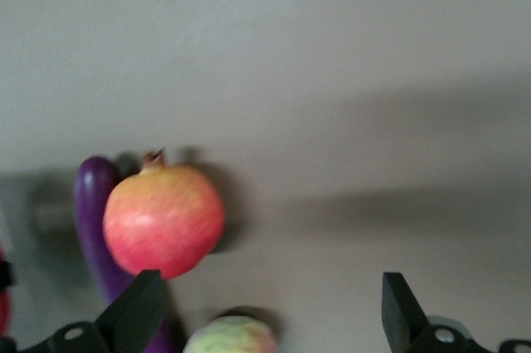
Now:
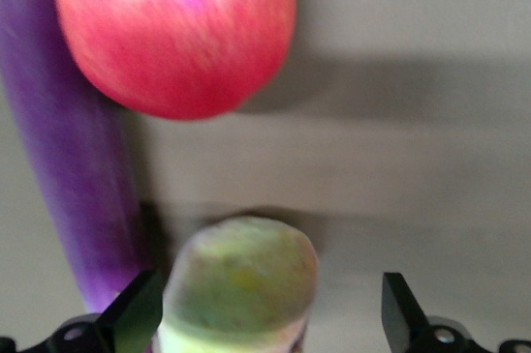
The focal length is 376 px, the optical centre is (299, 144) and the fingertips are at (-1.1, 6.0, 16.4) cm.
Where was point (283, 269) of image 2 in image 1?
[239, 349]
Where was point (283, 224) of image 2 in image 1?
[247, 318]
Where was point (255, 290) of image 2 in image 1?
out of view
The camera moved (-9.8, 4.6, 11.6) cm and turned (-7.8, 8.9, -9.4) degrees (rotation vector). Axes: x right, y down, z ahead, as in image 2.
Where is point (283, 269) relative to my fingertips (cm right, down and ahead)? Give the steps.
In image 1: (239, 349)
Lens distortion: small
Corrected for the turn = (239, 349) rotated by (7.8, -8.9, 9.4) degrees = (154, 277)
Parallax in x = 154 - 283 = -129 px
Pixels from centre = 154 - 299 = -145 px
Depth = (focal length * move right - pixels from centre * move ahead) / parallax = (376 * (-9.8) - (-145) * 11.6) / (-129) = (-3684.8 - (-1682)) / (-129) = -2002.8 / (-129) = 15.5 cm
Right of the camera = (x - centre x) * depth / focal length = (283 - 299) * 15.5 / 376 = -0.7 cm
Down from the camera = (y - centre y) * depth / focal length = (269 - 144) * 15.5 / 376 = 5.2 cm
From the fingertips = (right, down, depth) - fingertips = (-0.7, 5.2, 15.5) - (-1.1, 6.0, 16.4) = (0.4, -0.8, -0.9) cm
Would the fingertips close on that exact spot? yes
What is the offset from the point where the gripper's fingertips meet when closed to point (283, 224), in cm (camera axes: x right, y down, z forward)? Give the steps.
In image 1: (247, 318)
Lens distortion: small
Corrected for the turn = (247, 318) rotated by (7.8, -8.9, 9.4) degrees = (166, 250)
Parallax in x = 166 - 283 = -117 px
Pixels from centre = 166 - 299 = -133 px
Depth = (focal length * move right - pixels from centre * move ahead) / parallax = (376 * (-9.8) - (-133) * 11.6) / (-117) = (-3684.8 - (-1542.8)) / (-117) = -2142 / (-117) = 18.3 cm
Right of the camera = (x - centre x) * depth / focal length = (283 - 299) * 18.3 / 376 = -0.8 cm
Down from the camera = (y - centre y) * depth / focal length = (224 - 144) * 18.3 / 376 = 3.9 cm
From the fingertips = (right, down, depth) - fingertips = (-0.8, 3.9, 18.3) - (-1.1, 6.0, 16.4) = (0.3, -2.1, 1.9) cm
Would the fingertips close on that exact spot? no
